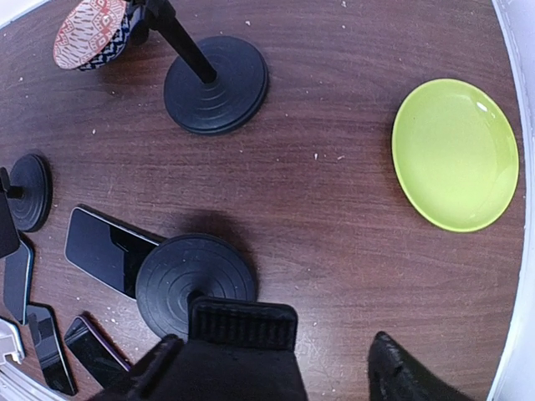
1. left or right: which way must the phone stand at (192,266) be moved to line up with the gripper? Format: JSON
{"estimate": "right"}
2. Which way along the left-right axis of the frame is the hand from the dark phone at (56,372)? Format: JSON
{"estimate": "right"}
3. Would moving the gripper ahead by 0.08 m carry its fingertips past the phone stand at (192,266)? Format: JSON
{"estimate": false}
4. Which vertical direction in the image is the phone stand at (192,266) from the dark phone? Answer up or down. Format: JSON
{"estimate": "up"}
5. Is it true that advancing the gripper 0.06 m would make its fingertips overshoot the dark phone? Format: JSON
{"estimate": false}
